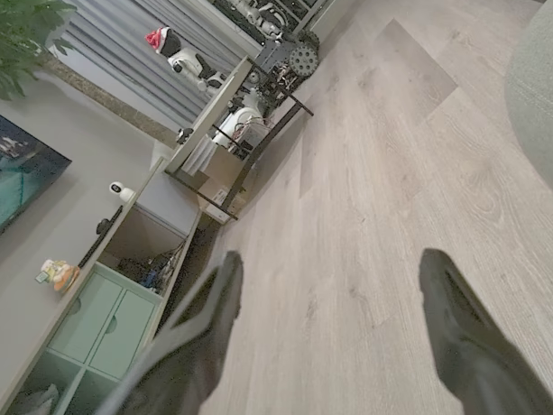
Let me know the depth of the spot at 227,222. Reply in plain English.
The distance between the lens and the spot at 227,222 is 2.79 m.

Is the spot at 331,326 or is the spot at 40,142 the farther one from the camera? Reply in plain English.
Comparing the spot at 331,326 with the spot at 40,142, the object at greater depth is the spot at 40,142.

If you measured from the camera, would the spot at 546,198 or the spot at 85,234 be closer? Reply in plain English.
Of the spot at 546,198 and the spot at 85,234, the one in front from the camera's view is the spot at 546,198.

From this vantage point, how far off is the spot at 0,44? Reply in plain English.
The camera sees the spot at 0,44 at a depth of 2.77 m.

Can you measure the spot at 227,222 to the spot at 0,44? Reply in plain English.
Taking depth into account, the spot at 227,222 and the spot at 0,44 are 1.68 m apart.

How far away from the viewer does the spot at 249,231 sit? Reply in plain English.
The spot at 249,231 has a depth from the camera of 2.23 m.

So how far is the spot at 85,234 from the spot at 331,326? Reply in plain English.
The distance from the spot at 85,234 to the spot at 331,326 is 1.86 m.

